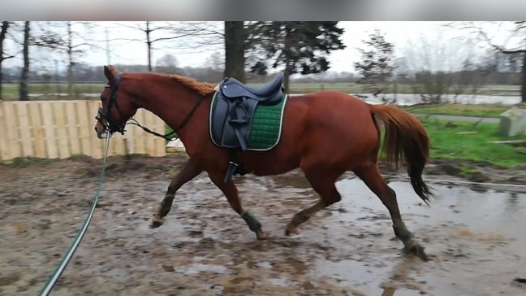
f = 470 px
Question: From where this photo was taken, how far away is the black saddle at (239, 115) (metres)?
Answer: 3.39 meters or so.

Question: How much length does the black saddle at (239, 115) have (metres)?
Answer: Probably 0.85 meters.

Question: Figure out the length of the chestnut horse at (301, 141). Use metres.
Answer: Maybe 2.44 meters.

